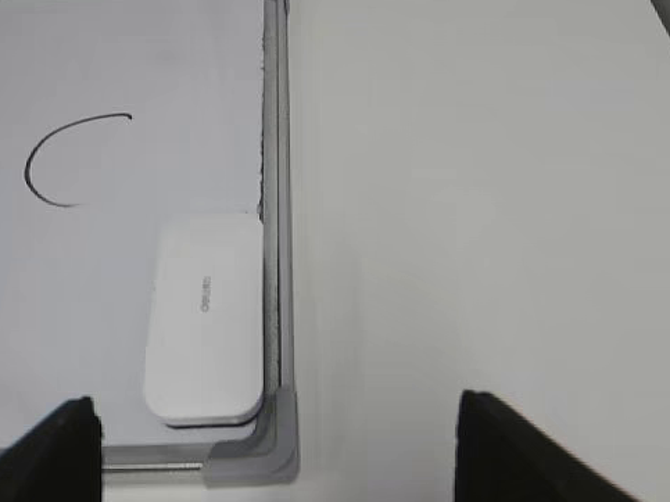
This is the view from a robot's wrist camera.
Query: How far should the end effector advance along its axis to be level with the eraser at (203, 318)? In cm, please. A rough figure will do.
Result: 23
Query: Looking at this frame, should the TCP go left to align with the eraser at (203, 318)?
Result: Yes.
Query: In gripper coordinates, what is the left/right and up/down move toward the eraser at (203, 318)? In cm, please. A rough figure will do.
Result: left: 4 / down: 9
